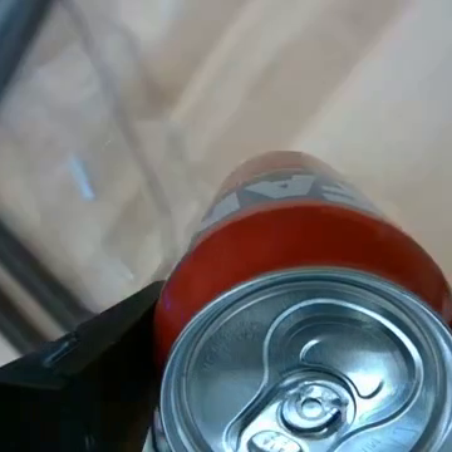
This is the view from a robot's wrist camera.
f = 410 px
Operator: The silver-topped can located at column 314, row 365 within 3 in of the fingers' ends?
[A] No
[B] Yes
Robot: [B] Yes
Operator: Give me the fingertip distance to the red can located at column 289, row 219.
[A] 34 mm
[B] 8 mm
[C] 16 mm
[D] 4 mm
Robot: [A] 34 mm
